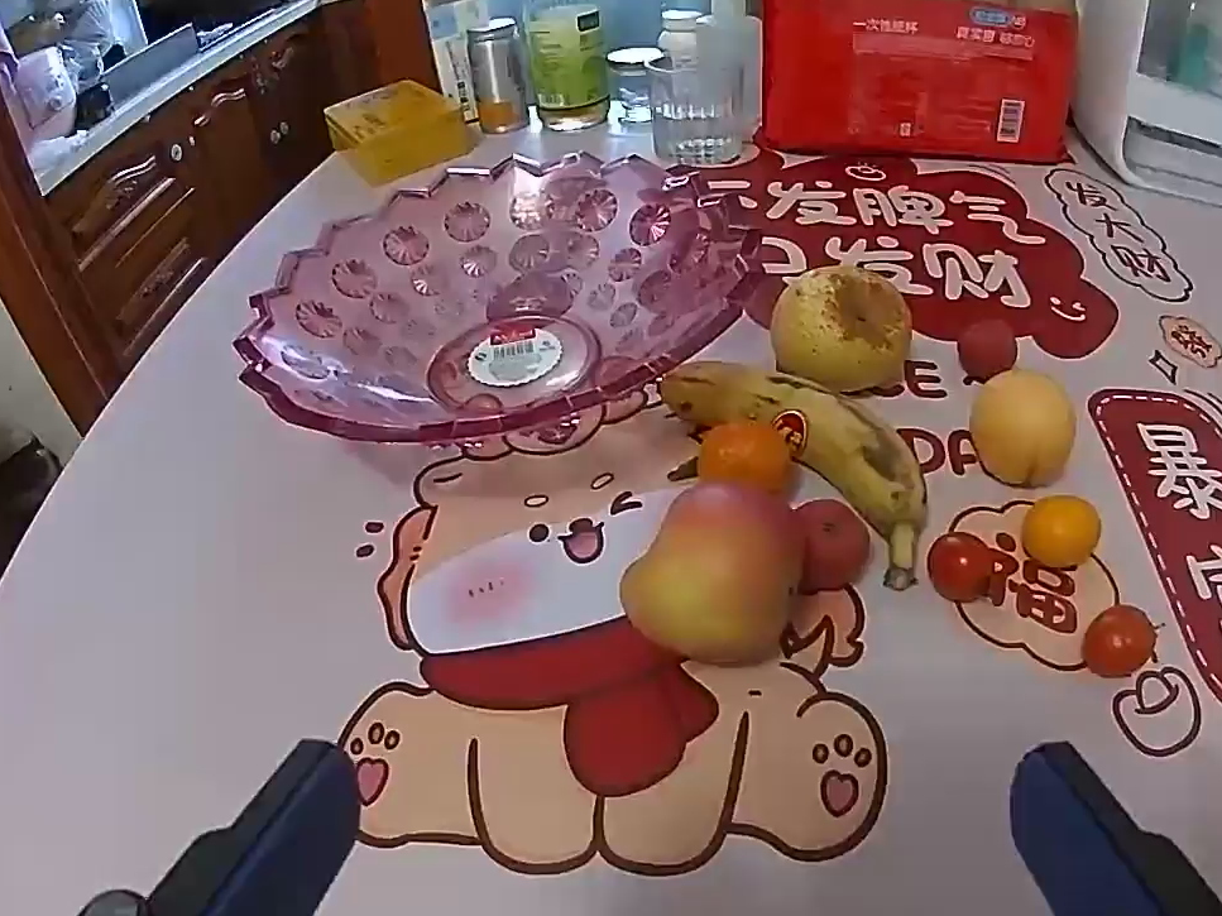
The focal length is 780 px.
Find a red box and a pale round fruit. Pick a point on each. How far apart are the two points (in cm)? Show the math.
Red box: at (867, 68), depth ~ 53.0 cm
Pale round fruit: at (839, 320), depth ~ 35.5 cm
Difference in the image plane ~ 27.9 cm
Depth difference = 53.0 - 35.5 = 17.5 cm
Distance = sqrt(difference in the image plane**2 + depth difference**2) = sqrt(27.9**2 + 17.5**2) = 32.9 cm
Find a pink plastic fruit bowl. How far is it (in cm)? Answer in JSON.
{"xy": [508, 297], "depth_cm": 45.9}
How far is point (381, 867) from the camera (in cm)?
24.4
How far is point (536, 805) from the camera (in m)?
0.260
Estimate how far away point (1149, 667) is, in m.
0.279
